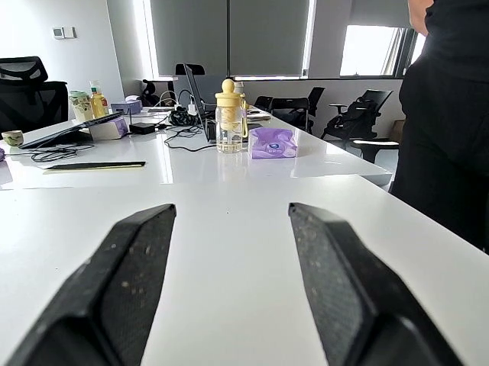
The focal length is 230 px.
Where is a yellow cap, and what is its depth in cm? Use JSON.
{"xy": [228, 98], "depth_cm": 59.9}
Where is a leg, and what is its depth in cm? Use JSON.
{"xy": [437, 197], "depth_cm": 42.9}
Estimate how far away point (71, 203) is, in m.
0.383
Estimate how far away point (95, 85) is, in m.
1.045
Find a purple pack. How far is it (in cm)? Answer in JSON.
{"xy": [269, 142], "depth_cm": 59.9}
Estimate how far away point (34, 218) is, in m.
0.340
